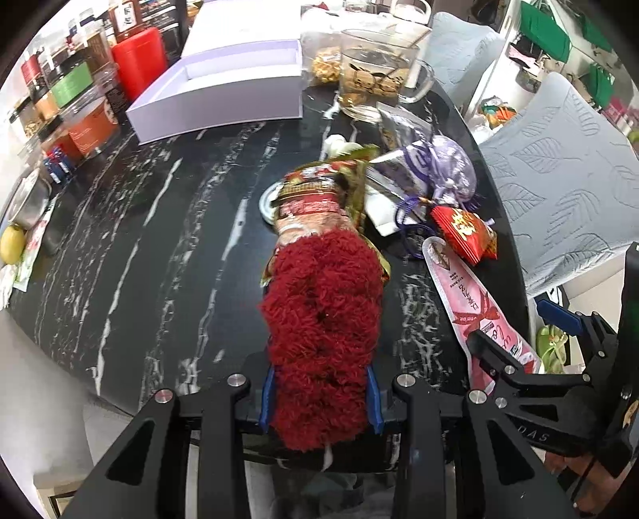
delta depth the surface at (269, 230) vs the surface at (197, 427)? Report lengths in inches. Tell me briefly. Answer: 4.8 in more distance.
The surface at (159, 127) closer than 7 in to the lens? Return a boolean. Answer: false
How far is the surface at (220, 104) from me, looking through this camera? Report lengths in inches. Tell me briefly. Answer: It's roughly 8.5 in from the lens.
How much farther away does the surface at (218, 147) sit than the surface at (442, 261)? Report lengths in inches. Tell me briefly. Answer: Around 2.4 in deeper.
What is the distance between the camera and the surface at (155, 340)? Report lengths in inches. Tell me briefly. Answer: That's 5.6 in.
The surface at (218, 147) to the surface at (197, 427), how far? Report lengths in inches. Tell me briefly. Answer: 10.0 in
